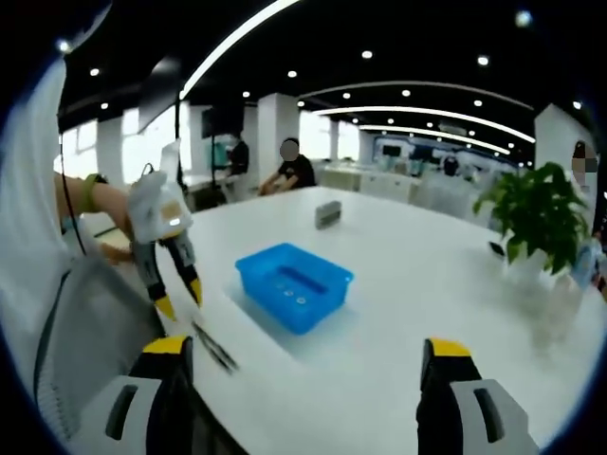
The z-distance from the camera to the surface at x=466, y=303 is 29.2 centimetres.
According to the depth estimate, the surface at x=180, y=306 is 28.8 centimetres from the camera.
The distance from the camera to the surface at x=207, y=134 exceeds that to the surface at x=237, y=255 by 120.3 centimetres.
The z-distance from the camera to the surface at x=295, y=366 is 21.3 centimetres.
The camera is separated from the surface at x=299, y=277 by 38.0 centimetres.
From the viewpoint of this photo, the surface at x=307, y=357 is 22.5 centimetres away.
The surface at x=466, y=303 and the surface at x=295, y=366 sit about 33.9 centimetres from each other.
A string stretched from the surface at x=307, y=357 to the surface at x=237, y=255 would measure 31.2 centimetres.
